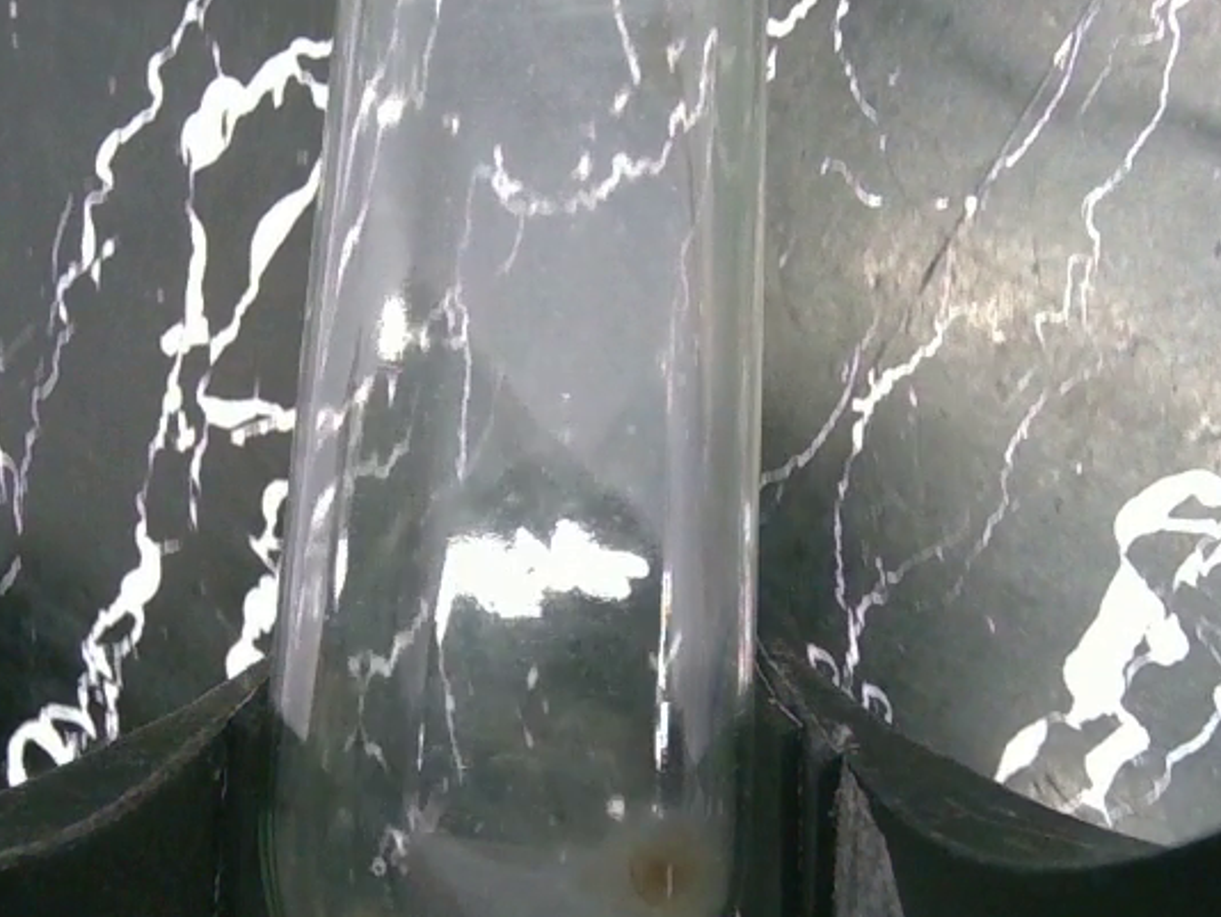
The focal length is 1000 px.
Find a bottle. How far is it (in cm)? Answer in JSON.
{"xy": [515, 627], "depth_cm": 10.9}
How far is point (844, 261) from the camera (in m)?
0.190
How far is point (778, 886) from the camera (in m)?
0.101
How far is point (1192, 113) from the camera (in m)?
0.171
